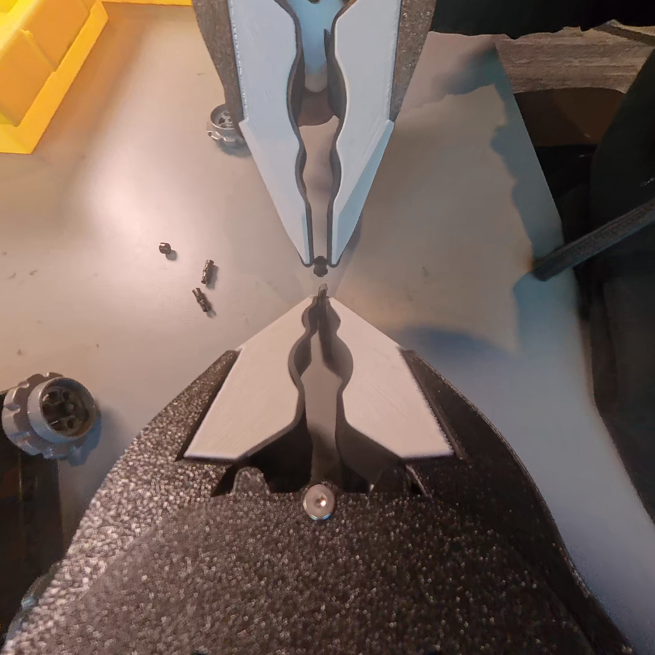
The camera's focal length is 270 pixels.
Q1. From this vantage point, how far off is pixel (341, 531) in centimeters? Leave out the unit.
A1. 4.8

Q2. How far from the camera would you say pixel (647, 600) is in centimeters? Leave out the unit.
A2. 12.4

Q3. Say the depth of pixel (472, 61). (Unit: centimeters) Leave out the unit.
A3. 26.0

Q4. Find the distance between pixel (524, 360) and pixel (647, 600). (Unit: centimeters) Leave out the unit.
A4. 11.5

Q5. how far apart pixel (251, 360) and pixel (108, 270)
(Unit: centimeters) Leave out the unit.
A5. 15.4

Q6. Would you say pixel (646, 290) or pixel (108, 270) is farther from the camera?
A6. pixel (108, 270)

